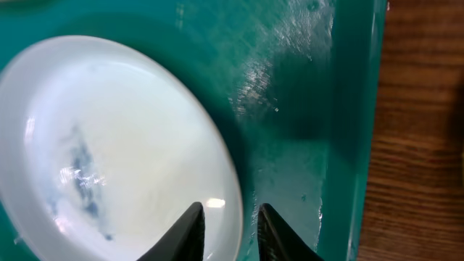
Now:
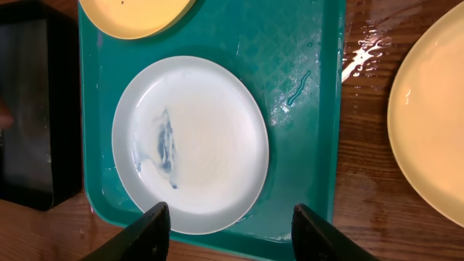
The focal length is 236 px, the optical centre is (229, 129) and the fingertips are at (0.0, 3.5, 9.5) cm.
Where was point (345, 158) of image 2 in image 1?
[371, 206]
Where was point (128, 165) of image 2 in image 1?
[34, 206]
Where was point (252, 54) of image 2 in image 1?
[206, 26]
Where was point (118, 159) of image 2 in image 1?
[13, 198]
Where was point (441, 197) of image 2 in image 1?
out of view
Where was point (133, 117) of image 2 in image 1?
[25, 136]
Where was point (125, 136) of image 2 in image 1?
[20, 164]
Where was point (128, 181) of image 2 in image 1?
[36, 230]
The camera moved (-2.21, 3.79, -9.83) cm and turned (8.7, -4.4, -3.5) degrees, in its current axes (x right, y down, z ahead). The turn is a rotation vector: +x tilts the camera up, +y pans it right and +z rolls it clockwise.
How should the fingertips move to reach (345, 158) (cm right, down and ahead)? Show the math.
Same point in image 1: (371, 206)
Lens distortion: small
With the camera's turn undone = (371, 206) rotated by (-8.7, 4.4, 3.5) degrees = (401, 264)
Disparity in y = 264 - 158 = 106 px
Pixels from centre = 264 - 129 = 135 px
Depth = (focal length · move down - pixels from centre · move ahead) / disparity = (236 · 3.79 - 135 · (-9.83)) / 106 = (894.44 - (-1327.05)) / 106 = 2221.49 / 106 = 21.0 cm
Right of the camera = (x - centre x) · depth / focal length = (345 - 229) · 21.0 / 236 = 10.3 cm
Down from the camera = (y - centre y) · depth / focal length = (158 - 129) · 21.0 / 236 = 2.6 cm
Offset = (right, down, depth) - fingertips = (10.3, 2.6, 21.0) - (0.0, 3.5, 9.5) = (10.3, -0.9, 11.5) cm
Would closing now pinch that exact spot? no
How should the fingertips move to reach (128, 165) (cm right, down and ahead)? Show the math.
Same point in image 1: (34, 206)
Lens distortion: small
With the camera's turn undone = (34, 206) rotated by (-8.7, 4.4, 3.5) degrees = (47, 230)
Disparity in x = 47 - 128 = -81 px
Pixels from centre = 47 - 229 = -182 px
Depth = (focal length · move right - pixels from centre · move ahead) / disparity = (236 · (-2.21) - (-182) · (-9.83)) / (-81) = (-521.56 - 1789.06) / (-81) = -2310.62 / (-81) = 28.5 cm
Right of the camera = (x - centre x) · depth / focal length = (128 - 229) · 28.5 / 236 = -12.2 cm
Down from the camera = (y - centre y) · depth / focal length = (165 - 129) · 28.5 / 236 = 4.3 cm
Offset = (right, down, depth) - fingertips = (-12.2, 4.3, 28.5) - (0.0, 3.5, 9.5) = (-12.2, 0.8, 19.0) cm
Would closing now pinch that exact spot? no
